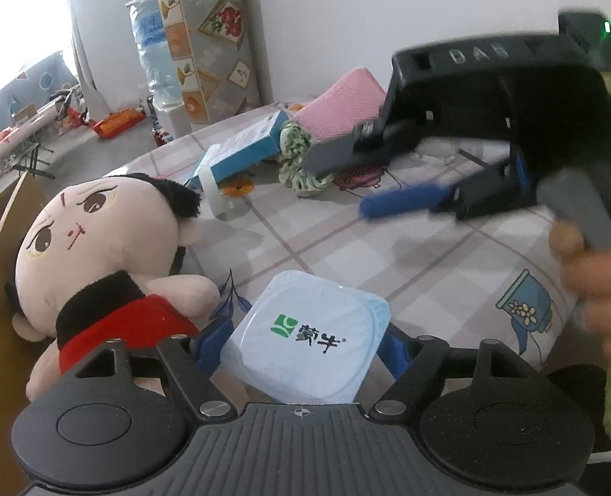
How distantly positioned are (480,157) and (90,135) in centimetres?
265.6

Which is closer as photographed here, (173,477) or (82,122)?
(173,477)

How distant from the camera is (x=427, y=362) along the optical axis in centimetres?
8.1

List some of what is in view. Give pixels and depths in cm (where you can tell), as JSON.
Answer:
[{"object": "table", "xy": [441, 269], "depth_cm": 20.2}, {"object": "square yogurt cup", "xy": [306, 338]}, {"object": "brown cardboard box wall", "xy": [5, 246]}]

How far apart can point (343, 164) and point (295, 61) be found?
566 millimetres

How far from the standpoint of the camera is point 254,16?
0.548 m

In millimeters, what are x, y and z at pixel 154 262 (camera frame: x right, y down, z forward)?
(-90, 8, 161)

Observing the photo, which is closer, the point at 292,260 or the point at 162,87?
the point at 292,260

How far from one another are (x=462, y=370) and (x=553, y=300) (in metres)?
0.167

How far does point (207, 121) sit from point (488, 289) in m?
0.715

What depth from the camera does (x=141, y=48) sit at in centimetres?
67.1

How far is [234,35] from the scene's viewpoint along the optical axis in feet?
1.773

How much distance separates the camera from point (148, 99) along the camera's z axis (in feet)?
5.510

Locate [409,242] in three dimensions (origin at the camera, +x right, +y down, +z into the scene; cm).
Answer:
(8.4, -0.5, 23.1)

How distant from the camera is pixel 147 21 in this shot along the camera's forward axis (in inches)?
23.07

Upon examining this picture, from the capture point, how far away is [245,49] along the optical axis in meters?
0.587

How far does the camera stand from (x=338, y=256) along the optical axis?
0.231 meters

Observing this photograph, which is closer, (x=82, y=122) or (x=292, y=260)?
(x=292, y=260)
